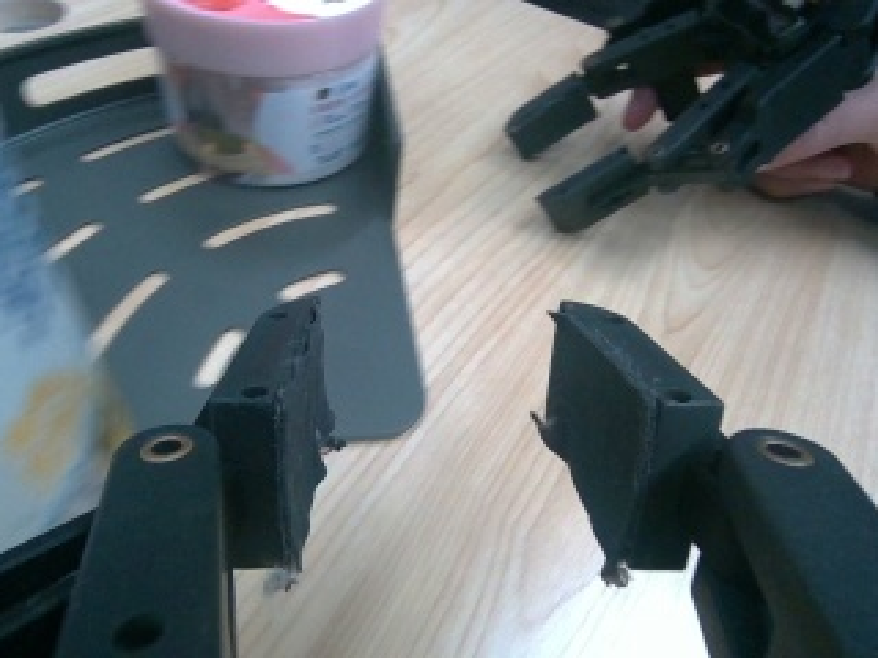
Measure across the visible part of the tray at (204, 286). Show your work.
True size ≈ 13.0 cm
Edge pixels: (57, 248), (390, 217)
Apparent size = √((390 − 57)² + (248 − 217)²) = 334 px
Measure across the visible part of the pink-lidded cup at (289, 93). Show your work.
True size ≈ 8.3 cm
Edge pixels: (165, 93), (371, 93)
Apparent size = 371 − 165 = 206 px
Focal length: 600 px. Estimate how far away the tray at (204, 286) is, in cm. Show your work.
Depth = focal length × true size ÷ apparent size = 600 × 13.0 ÷ 334 = 23.4 cm
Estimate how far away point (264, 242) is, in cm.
23.5
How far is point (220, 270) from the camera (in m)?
0.224
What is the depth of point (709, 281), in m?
0.248
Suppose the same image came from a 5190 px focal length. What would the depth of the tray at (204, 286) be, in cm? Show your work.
Depth = focal length × true size ÷ apparent size = 5190 × 13.0 ÷ 334 = 202.0 cm
